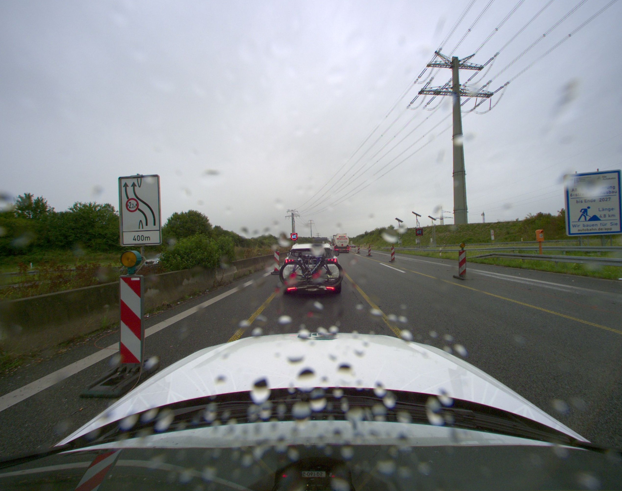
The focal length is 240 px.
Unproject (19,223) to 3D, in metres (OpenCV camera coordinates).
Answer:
(-49.14, -3.73, 40.61)

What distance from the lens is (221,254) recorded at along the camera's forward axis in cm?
915

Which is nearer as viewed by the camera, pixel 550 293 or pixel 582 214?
pixel 550 293

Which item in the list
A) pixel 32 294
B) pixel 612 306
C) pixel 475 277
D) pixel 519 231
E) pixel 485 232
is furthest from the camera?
pixel 485 232

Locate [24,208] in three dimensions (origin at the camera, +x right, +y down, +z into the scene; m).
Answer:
(-55.06, -7.06, 46.19)

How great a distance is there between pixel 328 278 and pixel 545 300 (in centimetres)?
548

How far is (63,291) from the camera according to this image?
4160mm

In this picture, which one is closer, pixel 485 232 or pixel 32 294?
pixel 32 294

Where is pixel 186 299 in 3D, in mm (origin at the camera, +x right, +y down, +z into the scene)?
(-3561, 1520, 6825)

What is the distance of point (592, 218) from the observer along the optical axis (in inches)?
616

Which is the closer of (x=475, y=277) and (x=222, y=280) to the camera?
(x=222, y=280)

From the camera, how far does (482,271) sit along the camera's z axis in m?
11.7

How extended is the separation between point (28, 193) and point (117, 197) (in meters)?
65.4

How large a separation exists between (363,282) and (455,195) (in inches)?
3197

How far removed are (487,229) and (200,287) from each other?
215ft

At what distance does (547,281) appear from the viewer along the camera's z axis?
849 cm

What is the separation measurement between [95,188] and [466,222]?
283 feet

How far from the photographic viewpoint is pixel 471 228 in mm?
57986

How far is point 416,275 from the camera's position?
1111 centimetres

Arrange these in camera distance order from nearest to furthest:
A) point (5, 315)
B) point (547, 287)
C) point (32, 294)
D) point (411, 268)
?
point (5, 315) < point (32, 294) < point (547, 287) < point (411, 268)

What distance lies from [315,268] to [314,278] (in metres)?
0.25

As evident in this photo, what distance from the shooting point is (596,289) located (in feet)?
23.2

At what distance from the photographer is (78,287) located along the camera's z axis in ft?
15.1
